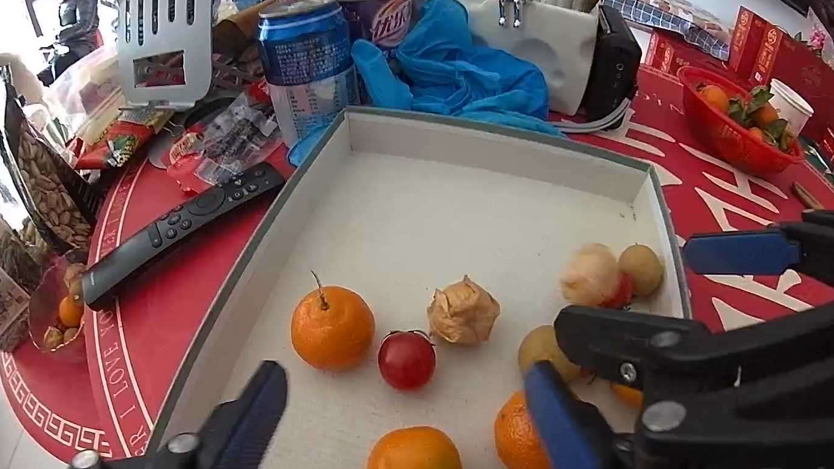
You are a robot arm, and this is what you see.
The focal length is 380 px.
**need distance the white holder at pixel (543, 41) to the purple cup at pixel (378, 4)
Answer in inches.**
They're about 5.2 inches apart.

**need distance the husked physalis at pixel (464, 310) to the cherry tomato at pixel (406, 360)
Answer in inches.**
They're about 1.2 inches apart.

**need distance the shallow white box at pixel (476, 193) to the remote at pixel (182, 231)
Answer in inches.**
They're about 7.3 inches apart.

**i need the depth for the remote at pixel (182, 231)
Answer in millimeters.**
Around 205 millimeters.

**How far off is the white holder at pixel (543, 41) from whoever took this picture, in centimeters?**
The depth is 24.2 centimeters.

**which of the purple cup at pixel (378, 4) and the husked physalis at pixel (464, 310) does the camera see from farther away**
That would be the purple cup.

